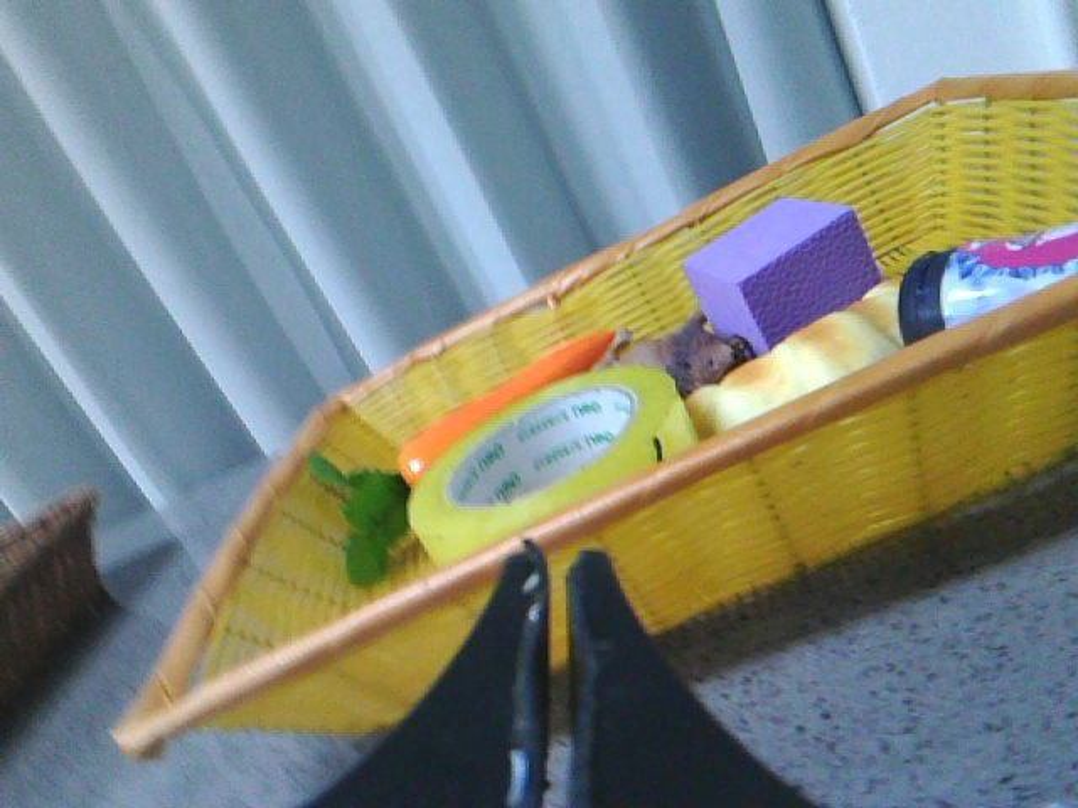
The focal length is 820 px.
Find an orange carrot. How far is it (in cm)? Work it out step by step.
Pixel: (578, 354)
Opposite edges: (400, 469), (611, 330)
Span in the image = sqrt((611 - 400)**2 + (469 - 330)**2) = 253 px
Real span ~ 13.7 cm
Depth = focal length * real span / span in the image = 820 * 13.7 / 253 = 44.4 cm
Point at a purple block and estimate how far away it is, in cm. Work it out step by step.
Pixel: (795, 261)
Opposite edges: (706, 313), (859, 227)
Span in the image = sqrt((859 - 706)**2 + (313 - 227)**2) = 176 px
Real span ~ 8.0 cm
Depth = focal length * real span / span in the image = 820 * 8.0 / 176 = 37.3 cm
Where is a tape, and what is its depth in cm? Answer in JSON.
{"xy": [597, 428], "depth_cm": 34.7}
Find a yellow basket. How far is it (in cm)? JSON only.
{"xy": [780, 483], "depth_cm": 22.5}
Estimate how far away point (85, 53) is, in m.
0.663
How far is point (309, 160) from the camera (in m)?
0.664
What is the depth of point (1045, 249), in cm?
25.9
